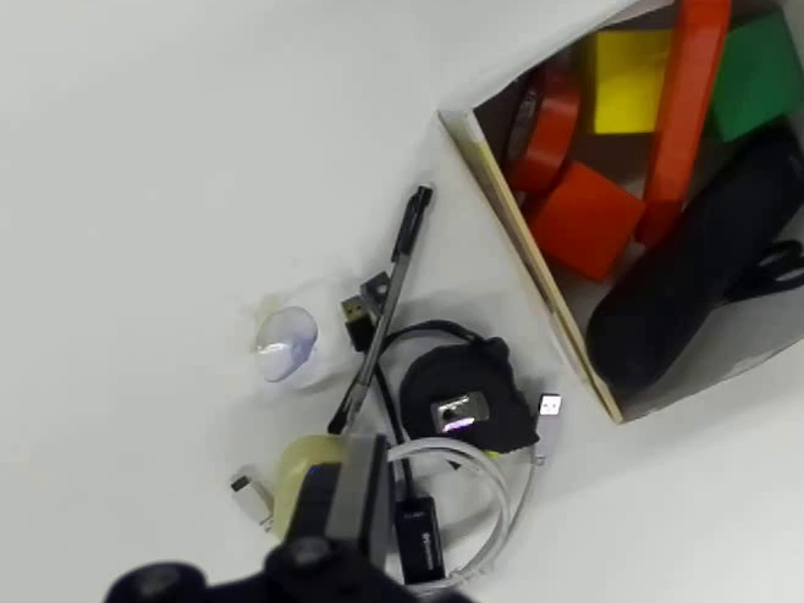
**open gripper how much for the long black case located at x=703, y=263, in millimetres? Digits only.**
45

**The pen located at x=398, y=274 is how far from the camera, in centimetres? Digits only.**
48.0

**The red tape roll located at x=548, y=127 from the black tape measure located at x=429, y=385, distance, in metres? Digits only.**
0.157

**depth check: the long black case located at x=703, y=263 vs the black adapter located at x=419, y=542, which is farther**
black adapter

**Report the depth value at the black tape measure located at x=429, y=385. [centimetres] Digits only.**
47.9

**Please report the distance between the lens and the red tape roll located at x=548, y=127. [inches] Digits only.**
16.1

